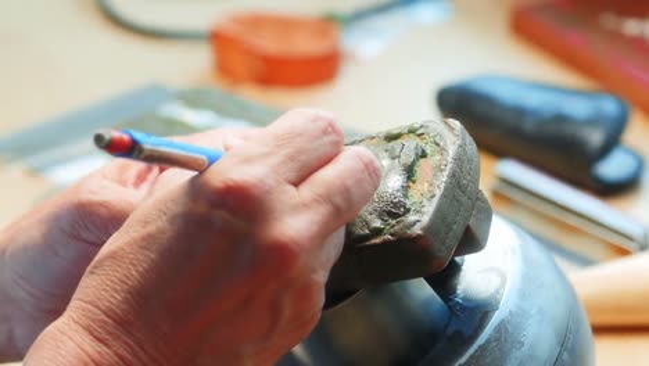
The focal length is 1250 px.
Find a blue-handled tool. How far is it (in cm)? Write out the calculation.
Pixel: (156, 150)
Opposite edges: (94, 137), (219, 158)
Apparent size = sqrt((219 - 94)^2 + (158 - 137)^2) = 127 px
Physical size ≈ 6.0 cm
Depth = focal length * physical size / apparent size = 1250 * 6.0 / 127 = 59.1 cm
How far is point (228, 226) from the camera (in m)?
0.597
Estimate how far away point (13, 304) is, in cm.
84.5
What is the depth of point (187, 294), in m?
0.604
